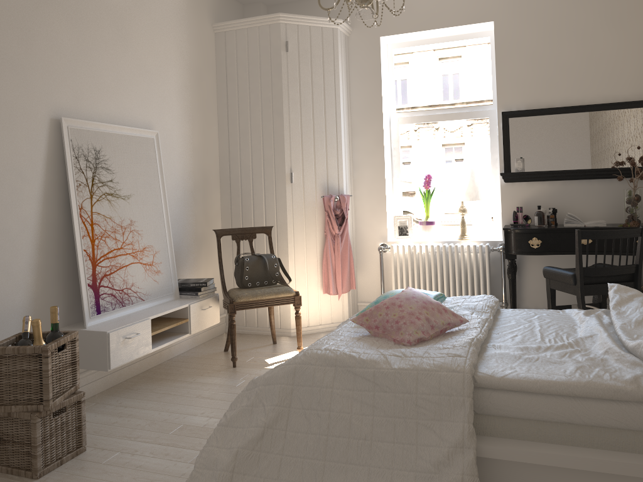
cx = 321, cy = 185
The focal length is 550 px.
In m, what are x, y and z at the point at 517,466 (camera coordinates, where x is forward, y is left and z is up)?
(1.84, -0.65, -0.93)

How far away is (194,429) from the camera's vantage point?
271 centimetres

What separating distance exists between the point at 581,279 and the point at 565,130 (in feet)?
4.65

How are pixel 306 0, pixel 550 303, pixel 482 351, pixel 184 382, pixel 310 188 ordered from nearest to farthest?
pixel 482 351, pixel 184 382, pixel 550 303, pixel 310 188, pixel 306 0

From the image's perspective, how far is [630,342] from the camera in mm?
2018

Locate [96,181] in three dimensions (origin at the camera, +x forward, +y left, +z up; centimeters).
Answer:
(325, 132, 2)

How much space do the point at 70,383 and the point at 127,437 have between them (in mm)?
401

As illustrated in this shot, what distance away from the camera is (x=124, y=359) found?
3.01 m

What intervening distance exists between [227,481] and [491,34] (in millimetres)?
4075

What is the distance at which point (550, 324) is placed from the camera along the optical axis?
8.50 feet

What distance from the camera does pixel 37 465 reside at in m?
2.27

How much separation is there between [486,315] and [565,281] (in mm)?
1125

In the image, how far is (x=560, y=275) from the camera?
3.51 m

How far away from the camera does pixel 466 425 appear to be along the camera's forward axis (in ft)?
5.97

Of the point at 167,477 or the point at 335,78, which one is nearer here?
the point at 167,477

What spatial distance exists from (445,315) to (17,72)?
243 centimetres

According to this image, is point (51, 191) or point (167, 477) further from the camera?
point (51, 191)

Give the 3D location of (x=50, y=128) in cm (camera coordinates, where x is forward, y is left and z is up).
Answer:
(303, 148, 31)

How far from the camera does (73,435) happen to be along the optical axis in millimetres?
2464

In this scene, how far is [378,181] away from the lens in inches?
190

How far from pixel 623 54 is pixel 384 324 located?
312cm

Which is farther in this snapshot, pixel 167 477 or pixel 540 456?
pixel 167 477

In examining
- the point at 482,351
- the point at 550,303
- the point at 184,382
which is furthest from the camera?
the point at 550,303
